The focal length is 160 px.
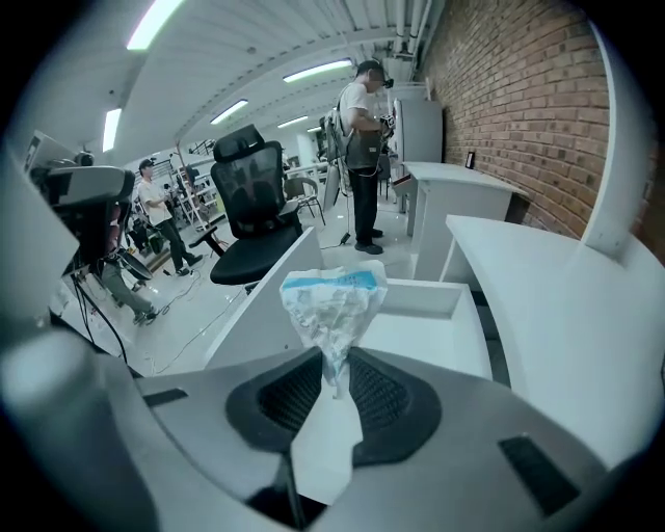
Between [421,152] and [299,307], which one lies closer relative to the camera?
[299,307]

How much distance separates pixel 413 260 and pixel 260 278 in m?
1.14

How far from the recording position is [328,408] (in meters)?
0.20

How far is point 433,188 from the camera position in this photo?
62.6 centimetres

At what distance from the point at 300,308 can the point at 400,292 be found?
0.24 m

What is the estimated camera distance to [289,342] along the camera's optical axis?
0.23 metres

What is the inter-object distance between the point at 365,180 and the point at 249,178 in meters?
0.87

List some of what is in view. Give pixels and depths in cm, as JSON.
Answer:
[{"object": "crumpled wrapper", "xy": [330, 301], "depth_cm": 11.0}]

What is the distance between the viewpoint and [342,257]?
152.2 centimetres

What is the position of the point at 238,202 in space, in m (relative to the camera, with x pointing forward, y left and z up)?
(0.908, 0.646, 0.455)

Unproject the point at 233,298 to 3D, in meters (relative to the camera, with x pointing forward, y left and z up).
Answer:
(1.277, 0.928, -0.265)

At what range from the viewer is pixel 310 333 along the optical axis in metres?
0.11

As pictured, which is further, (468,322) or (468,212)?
(468,212)

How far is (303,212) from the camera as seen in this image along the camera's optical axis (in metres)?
2.77

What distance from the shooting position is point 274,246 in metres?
0.88

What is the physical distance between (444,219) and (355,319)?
34.00 inches

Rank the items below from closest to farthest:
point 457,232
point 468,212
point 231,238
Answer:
point 457,232, point 468,212, point 231,238

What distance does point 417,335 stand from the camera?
0.912 feet
